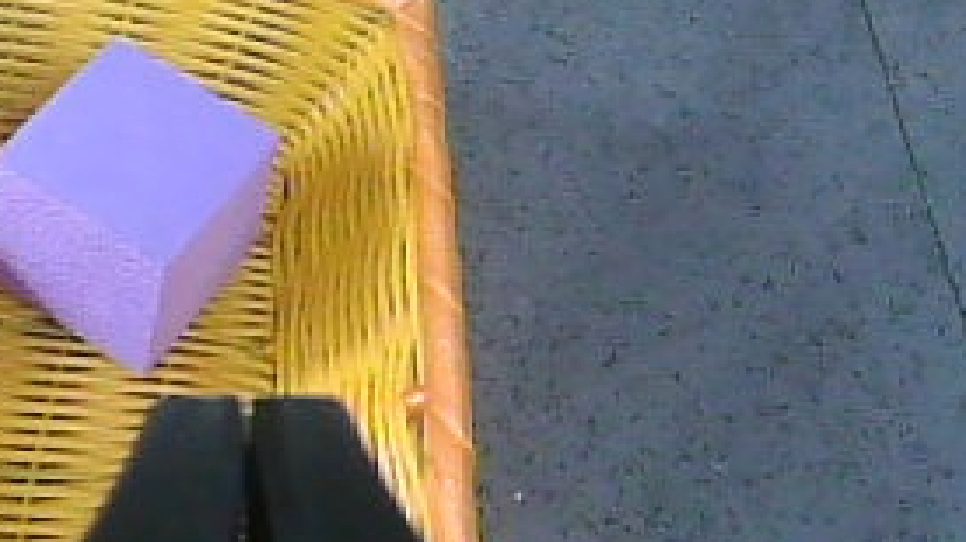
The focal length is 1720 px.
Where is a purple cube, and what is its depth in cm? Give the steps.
Position in the image: (134, 180)
Opposite edges: (50, 311), (202, 84)
Apparent size = √((202 - 50)² + (311 - 84)²) = 273 px
Actual size ≈ 8.0 cm
Depth = focal length × actual size / apparent size = 1720 × 8.0 / 273 = 50.4 cm
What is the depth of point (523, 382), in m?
0.549
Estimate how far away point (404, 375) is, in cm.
47.0
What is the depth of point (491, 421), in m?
0.538
